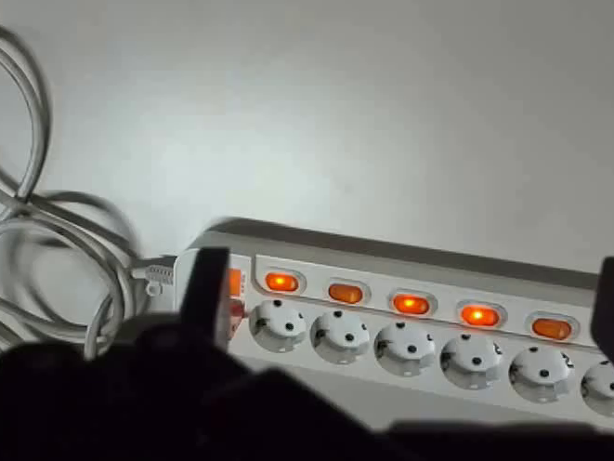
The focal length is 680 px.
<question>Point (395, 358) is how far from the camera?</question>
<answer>18.2 inches.</answer>
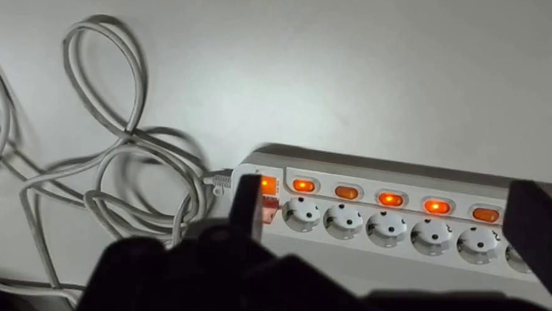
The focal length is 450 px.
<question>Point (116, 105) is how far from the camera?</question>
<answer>20.0 inches.</answer>
